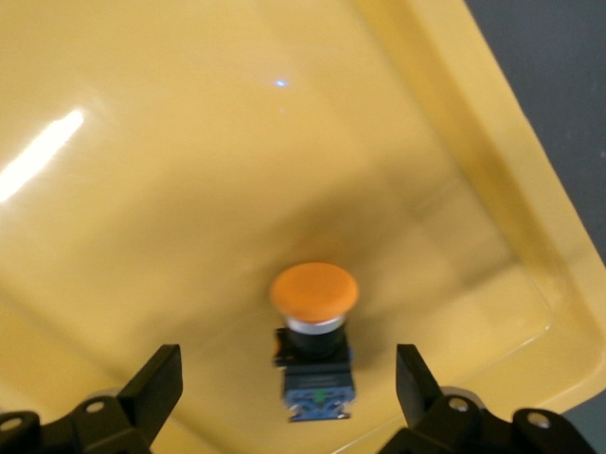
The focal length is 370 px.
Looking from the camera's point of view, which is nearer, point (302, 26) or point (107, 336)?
point (302, 26)

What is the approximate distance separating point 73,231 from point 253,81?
0.109 metres

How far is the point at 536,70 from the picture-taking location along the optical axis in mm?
153

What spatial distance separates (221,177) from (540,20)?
146 mm

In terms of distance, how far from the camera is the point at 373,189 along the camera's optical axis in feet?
0.553

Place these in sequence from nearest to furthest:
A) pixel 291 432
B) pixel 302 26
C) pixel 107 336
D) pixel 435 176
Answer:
pixel 302 26
pixel 435 176
pixel 107 336
pixel 291 432

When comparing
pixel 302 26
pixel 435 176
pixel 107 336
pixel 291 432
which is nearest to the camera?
pixel 302 26

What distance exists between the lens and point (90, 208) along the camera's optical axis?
166 mm

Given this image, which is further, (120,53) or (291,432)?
(291,432)

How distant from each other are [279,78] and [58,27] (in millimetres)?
85

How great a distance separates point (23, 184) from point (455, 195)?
0.196 m

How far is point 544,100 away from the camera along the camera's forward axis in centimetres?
15.8

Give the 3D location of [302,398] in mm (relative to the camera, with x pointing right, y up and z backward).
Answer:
(-1, -83, -177)

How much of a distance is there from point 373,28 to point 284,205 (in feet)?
0.268

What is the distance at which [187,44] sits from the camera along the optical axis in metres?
0.142

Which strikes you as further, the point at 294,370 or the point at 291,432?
the point at 291,432

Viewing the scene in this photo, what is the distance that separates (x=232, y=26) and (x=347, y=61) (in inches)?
1.83

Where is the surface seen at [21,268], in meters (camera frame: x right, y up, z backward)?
(-0.139, -0.019, -0.177)

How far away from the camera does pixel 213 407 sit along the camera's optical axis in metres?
0.219

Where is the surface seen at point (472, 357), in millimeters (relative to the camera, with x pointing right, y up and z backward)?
(97, -75, -211)

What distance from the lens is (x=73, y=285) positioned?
182 mm

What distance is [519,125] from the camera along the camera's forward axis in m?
0.141

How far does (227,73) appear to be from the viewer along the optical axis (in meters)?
0.146
